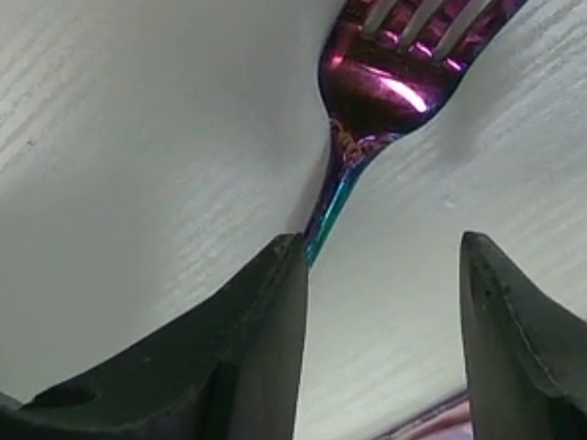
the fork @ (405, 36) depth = 13.6 cm
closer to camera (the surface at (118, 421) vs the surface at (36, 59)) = the surface at (118, 421)
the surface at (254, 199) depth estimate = 16.7 cm
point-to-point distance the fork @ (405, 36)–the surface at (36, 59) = 7.0 cm
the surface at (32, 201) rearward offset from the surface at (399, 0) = 4.2 cm
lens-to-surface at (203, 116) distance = 15.4 cm
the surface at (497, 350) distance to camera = 9.6 cm
